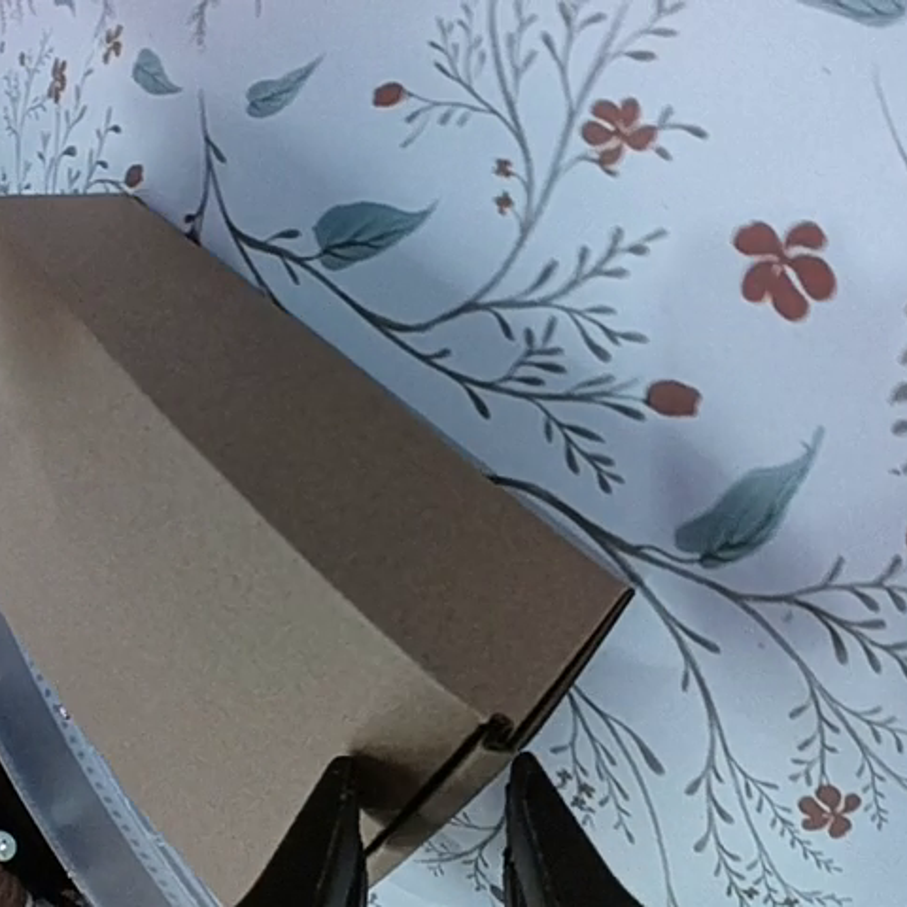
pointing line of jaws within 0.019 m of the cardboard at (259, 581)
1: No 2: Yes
1: No
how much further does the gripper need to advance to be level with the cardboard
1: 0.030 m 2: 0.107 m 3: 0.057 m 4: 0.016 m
4: 0.016 m
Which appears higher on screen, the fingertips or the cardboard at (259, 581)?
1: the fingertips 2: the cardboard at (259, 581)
2: the cardboard at (259, 581)
